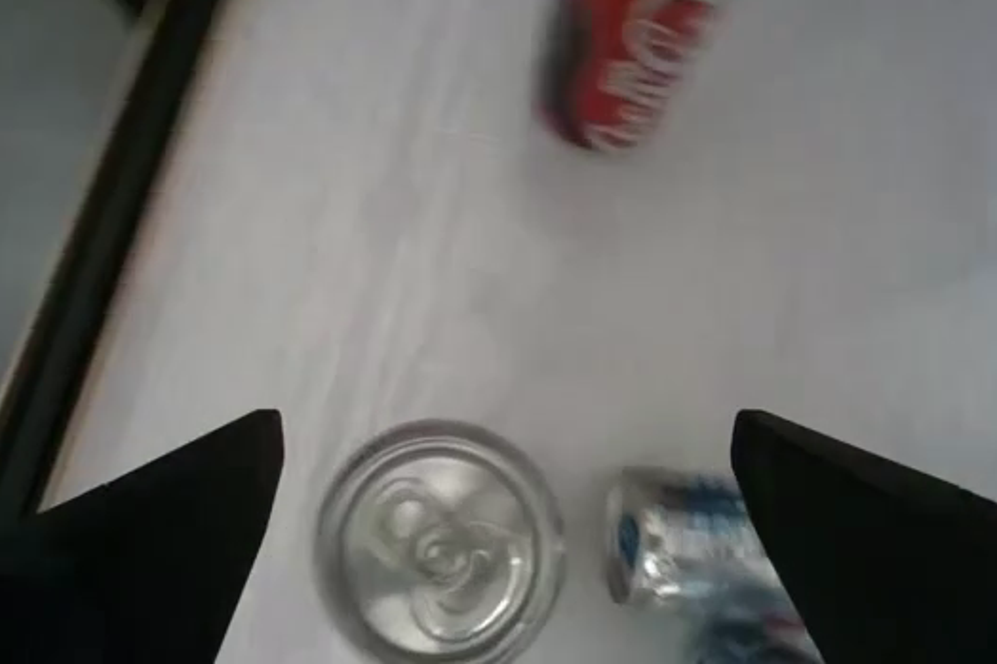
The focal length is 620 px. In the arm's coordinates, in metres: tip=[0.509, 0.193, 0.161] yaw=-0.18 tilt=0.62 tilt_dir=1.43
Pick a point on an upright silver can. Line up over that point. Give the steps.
Upright silver can: pixel (440, 537)
Spot straight below the gripper: (492, 450)
Offset right in the image ≈ -0.013 m
Offset up in the image ≈ -0.020 m
Image right, in the arm's axes = (cos(yaw), sin(yaw)) = (cos(-0.18), sin(-0.18)) = (0.984, -0.179)
Image up, in the arm's axes = (-sin(yaw), cos(yaw)) = (0.179, 0.984)
Move = offset right × image right + offset up × image up = -0.013 × (0.984, -0.179) + (-0.020) × (0.179, 0.984) = (-0.016, -0.017) m
Goal = tip + move = (0.509, 0.193) + (-0.016, -0.017) = (0.493, 0.176) m
Distance to move = √((-0.016)² + (-0.017)²) = 0.023 m
Lined up before the move (within 0.02 m)? 0.023 ≥ 0.02, so no
